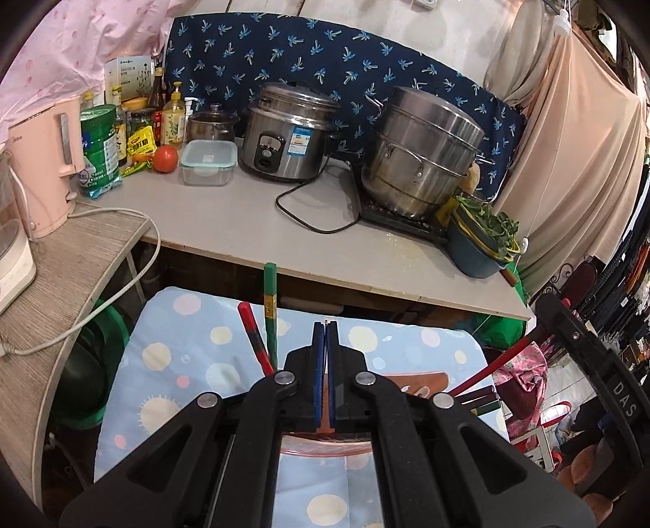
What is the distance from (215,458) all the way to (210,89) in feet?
3.434

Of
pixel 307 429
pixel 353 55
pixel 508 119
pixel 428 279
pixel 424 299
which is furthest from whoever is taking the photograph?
pixel 508 119

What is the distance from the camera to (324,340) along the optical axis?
11.0 centimetres

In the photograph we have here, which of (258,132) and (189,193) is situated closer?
(189,193)

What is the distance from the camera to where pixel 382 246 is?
0.586 m

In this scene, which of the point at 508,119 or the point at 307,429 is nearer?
the point at 307,429

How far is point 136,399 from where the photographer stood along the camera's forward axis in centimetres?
22.4

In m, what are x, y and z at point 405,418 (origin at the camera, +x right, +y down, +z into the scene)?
(0.022, 0.044, 0.058)

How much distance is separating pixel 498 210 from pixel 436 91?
0.544 metres

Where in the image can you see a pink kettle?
(45, 163)

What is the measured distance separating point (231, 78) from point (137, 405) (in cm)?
97.7

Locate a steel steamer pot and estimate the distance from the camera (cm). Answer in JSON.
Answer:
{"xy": [427, 150], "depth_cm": 50.4}

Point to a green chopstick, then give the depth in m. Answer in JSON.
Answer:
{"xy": [270, 309], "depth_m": 0.163}

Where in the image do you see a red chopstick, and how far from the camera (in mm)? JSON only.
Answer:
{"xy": [254, 333], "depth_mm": 158}

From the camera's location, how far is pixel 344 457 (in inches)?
10.09

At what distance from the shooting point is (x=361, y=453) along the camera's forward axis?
26.4 cm

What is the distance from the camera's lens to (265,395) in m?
0.068

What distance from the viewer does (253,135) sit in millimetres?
570

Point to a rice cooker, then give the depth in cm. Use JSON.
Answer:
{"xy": [289, 130], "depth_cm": 55.0}

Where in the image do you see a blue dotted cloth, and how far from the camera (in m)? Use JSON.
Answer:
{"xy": [179, 358], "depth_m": 0.295}

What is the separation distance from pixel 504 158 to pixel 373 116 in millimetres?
556

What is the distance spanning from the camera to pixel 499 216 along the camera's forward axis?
1.737 feet

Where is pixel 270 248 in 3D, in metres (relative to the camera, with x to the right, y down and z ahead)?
(-0.104, -0.028, 0.464)
